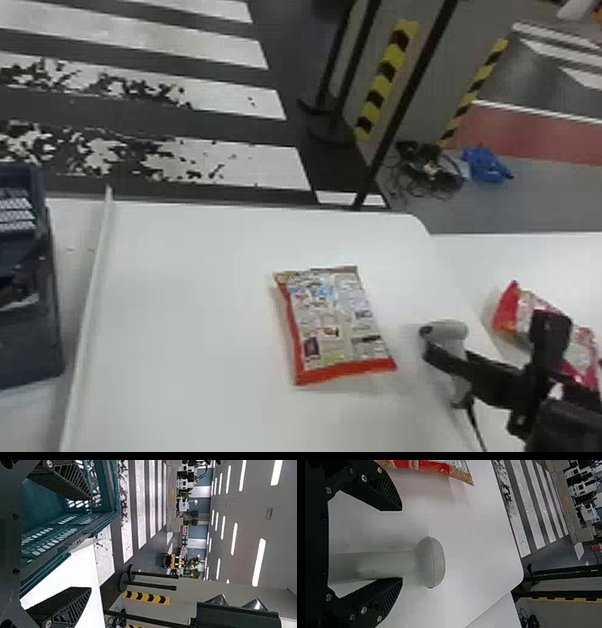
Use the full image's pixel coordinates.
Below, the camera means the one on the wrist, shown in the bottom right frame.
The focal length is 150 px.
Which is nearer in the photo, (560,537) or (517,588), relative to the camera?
(517,588)

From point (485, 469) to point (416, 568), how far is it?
16.22 inches

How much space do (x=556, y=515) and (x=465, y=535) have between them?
16.475 ft

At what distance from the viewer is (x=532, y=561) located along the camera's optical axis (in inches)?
96.96

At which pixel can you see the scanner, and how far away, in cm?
[430, 562], 17.6 cm

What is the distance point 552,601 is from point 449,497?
2.104m

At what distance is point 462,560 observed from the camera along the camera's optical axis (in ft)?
1.029

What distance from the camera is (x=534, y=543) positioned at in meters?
2.701

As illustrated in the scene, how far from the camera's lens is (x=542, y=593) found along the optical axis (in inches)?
47.74

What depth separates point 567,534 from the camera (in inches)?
192.94

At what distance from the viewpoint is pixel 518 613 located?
1.820m

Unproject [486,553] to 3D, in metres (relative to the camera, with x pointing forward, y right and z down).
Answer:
(0.376, 0.076, 0.027)

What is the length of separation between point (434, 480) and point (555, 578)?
202.0 centimetres

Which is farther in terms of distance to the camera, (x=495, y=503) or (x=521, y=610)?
(x=521, y=610)

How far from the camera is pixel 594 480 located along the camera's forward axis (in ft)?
23.485

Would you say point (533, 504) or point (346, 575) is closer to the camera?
point (346, 575)

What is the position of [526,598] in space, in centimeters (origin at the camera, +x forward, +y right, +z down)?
(203.2, 94.1, 74.8)

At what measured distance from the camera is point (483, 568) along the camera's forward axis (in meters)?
0.354
